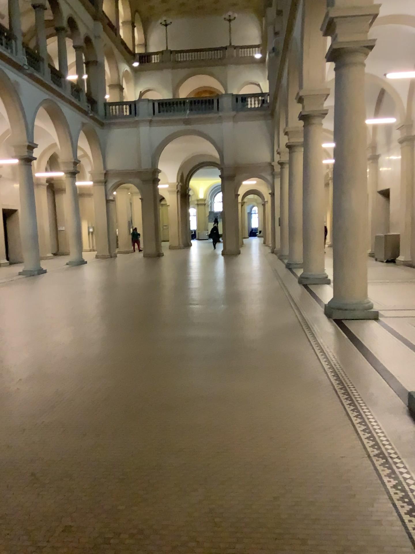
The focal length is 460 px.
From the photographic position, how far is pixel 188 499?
102 inches

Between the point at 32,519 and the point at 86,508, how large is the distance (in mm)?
280

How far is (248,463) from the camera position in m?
2.98

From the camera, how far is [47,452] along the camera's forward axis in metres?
3.20

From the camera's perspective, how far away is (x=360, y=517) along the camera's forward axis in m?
2.40

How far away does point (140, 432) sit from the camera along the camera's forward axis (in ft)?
11.3

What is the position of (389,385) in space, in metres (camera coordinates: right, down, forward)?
(1.65, 1.03, 4.15)

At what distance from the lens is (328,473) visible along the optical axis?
9.22 ft

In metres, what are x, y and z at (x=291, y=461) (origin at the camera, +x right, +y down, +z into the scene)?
(0.55, 1.23, 2.98)

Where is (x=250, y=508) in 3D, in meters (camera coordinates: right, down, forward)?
(0.24, 1.29, 2.50)

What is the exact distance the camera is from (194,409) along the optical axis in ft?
12.7

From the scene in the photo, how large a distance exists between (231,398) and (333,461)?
1271mm

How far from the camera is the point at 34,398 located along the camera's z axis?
4148 millimetres

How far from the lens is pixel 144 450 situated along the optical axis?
126 inches
